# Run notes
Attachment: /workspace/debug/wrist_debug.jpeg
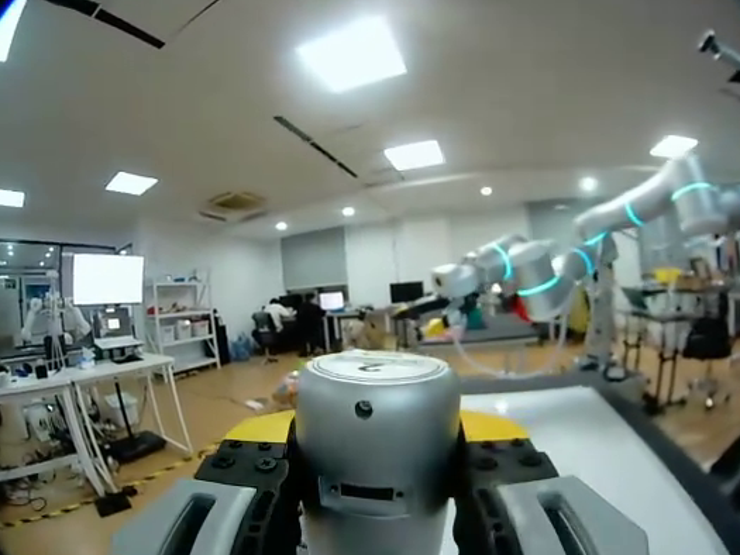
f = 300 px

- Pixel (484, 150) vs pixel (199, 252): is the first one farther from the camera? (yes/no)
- No.
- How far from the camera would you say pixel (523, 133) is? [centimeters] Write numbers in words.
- Two hundred sixty-six centimetres.
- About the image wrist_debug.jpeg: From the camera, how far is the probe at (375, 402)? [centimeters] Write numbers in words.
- Seven centimetres.
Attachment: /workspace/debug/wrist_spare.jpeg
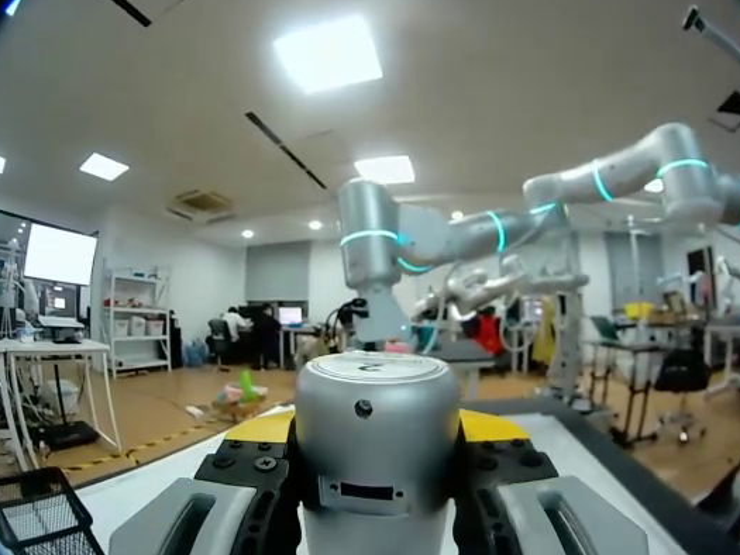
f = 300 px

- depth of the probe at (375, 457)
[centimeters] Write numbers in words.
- Seven centimetres.
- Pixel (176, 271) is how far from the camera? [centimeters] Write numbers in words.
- Four hundred thirty-seven centimetres.
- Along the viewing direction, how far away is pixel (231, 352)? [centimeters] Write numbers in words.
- Four hundred sixty centimetres.
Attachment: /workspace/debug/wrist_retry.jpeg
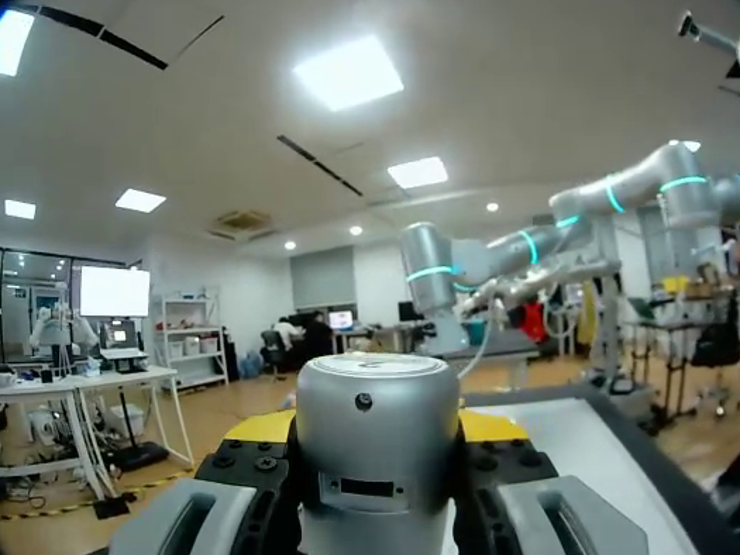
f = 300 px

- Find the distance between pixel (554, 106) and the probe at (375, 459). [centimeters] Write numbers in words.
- Two hundred ninety-seven centimetres.
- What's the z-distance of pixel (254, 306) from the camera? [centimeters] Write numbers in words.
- Five hundred thirty-one centimetres.
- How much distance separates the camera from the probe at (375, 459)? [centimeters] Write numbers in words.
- Seven centimetres.
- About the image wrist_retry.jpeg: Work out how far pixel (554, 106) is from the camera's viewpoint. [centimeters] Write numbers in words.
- One hundred ninety-seven centimetres.
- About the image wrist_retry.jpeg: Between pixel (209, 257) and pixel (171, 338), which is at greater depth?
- Pixel (209, 257).
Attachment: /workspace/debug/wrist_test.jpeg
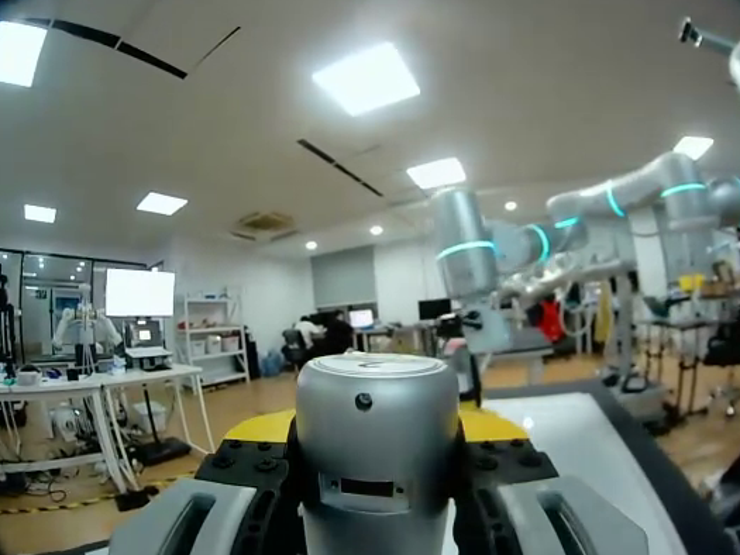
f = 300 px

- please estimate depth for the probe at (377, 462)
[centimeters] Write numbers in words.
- Seven centimetres.
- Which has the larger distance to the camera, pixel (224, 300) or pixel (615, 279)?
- Pixel (224, 300).
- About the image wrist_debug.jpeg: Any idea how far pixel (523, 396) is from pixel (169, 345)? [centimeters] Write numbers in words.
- Four hundred sixty-seven centimetres.
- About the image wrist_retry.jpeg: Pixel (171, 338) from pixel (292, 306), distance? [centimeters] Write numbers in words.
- Two hundred sixty centimetres.
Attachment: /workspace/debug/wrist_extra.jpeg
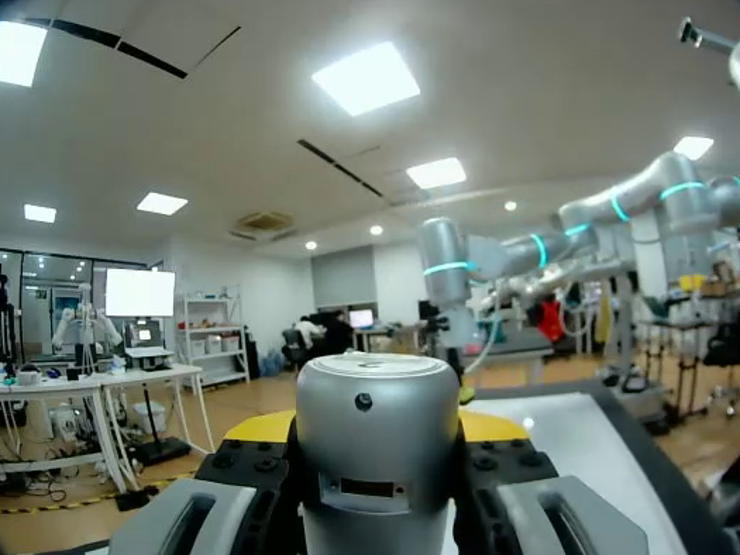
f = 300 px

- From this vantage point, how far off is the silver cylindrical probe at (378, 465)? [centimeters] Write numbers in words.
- Seven centimetres.
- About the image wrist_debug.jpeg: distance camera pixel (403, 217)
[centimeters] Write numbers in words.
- Five hundred nine centimetres.
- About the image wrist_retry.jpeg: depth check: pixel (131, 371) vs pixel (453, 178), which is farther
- Pixel (453, 178).
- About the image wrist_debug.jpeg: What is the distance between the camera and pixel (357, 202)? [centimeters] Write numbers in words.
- Four hundred fifty-six centimetres.
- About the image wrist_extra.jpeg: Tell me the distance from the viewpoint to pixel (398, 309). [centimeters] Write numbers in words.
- Five hundred twenty centimetres.
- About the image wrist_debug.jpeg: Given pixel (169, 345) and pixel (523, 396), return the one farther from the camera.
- Pixel (169, 345).
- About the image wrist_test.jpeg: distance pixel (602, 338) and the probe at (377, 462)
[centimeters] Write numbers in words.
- Four hundred fifty-five centimetres.
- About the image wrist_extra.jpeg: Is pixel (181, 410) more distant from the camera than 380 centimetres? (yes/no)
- No.
